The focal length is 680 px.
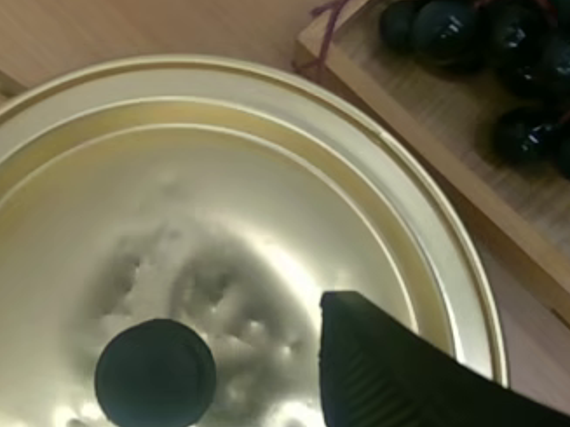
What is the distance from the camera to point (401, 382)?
87mm

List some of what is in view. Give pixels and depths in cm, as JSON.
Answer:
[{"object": "small black knob", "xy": [156, 375], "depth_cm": 14.8}]

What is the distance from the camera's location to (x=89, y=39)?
10.57 inches

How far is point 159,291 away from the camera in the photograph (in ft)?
0.58

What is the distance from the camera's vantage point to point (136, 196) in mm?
182

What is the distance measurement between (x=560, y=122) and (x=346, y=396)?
0.16 metres

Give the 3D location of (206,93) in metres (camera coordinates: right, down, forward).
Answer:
(-0.022, -0.033, 0.184)

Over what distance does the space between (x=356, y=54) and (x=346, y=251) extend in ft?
0.34

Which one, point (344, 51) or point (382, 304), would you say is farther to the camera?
point (344, 51)

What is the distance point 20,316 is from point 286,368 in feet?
0.24

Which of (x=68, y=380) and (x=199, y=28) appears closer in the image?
(x=68, y=380)

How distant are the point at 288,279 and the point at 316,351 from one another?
19 mm

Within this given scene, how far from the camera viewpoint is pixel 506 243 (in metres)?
0.24

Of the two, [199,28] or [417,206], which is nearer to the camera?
[417,206]

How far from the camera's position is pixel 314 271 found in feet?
0.59

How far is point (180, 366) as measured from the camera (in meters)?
0.15

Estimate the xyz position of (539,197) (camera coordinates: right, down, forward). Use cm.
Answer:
(8.9, -0.6, 25.2)

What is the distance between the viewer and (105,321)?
175mm
